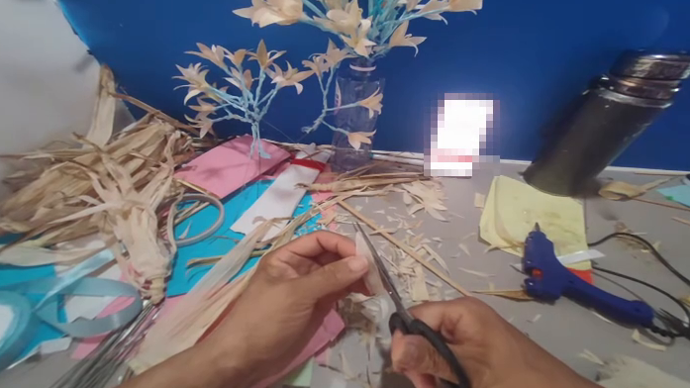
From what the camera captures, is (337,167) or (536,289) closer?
(536,289)

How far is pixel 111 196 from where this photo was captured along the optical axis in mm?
340

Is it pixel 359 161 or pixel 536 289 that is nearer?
pixel 536 289

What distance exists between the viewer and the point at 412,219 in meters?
0.428

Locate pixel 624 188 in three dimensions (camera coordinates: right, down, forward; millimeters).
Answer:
(427, -14, 479)

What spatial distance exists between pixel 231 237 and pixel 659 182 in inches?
27.02

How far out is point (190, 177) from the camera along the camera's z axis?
0.428 meters

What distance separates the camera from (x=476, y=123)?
44.5 centimetres

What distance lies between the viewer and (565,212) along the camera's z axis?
1.498ft

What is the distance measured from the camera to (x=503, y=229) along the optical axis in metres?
0.423

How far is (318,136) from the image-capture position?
523mm

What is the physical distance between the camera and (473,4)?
0.253m

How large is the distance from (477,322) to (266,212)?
0.878 feet

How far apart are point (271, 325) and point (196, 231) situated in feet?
0.744

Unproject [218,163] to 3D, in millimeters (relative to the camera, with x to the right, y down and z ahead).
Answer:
(-180, -59, 445)

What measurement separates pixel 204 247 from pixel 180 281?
5.2 centimetres

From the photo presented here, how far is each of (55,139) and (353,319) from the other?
1.487ft

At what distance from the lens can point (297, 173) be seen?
1.517 ft

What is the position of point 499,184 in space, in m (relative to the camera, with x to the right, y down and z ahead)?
(0.241, -0.021, 0.490)

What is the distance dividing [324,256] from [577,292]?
27.3 centimetres
